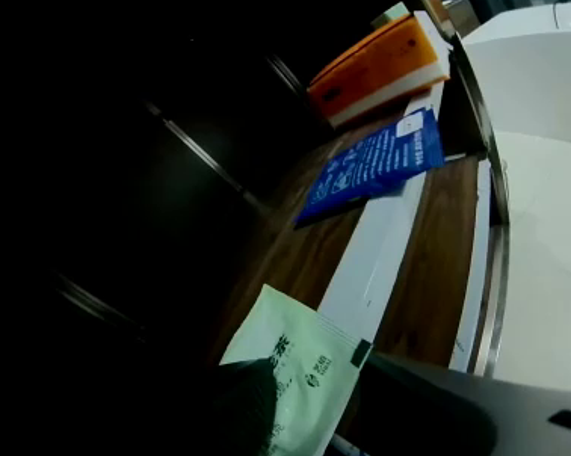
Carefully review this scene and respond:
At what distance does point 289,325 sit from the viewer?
11.3 cm

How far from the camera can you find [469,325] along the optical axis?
26.4 cm

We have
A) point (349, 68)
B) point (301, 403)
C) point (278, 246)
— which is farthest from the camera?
point (349, 68)

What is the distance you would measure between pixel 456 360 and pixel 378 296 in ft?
0.943

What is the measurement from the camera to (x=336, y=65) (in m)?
0.233

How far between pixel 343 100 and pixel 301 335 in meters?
0.269

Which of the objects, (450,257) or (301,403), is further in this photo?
(450,257)

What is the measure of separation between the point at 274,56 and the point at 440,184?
57.4 cm

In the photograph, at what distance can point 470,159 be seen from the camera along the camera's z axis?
1.543 ft

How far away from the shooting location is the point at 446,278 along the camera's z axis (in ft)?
1.114

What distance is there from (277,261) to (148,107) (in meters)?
0.461

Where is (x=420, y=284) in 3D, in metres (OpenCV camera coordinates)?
(0.250, 0.103, 0.370)

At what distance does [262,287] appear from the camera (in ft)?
0.562

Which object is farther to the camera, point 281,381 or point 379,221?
point 379,221

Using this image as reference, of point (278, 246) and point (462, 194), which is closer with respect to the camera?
point (278, 246)

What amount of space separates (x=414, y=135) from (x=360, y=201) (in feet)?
0.208

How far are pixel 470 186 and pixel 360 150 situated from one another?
16.86 inches

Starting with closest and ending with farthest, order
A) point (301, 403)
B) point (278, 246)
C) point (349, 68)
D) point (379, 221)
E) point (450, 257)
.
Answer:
point (301, 403) → point (379, 221) → point (278, 246) → point (349, 68) → point (450, 257)

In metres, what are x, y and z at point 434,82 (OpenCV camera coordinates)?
(0.144, -0.151, 0.182)

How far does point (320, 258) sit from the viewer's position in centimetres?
14.4

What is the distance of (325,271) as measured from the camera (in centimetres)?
13.2

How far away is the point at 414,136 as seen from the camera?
142 millimetres

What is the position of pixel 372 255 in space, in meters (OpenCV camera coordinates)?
(0.047, 0.015, 0.118)
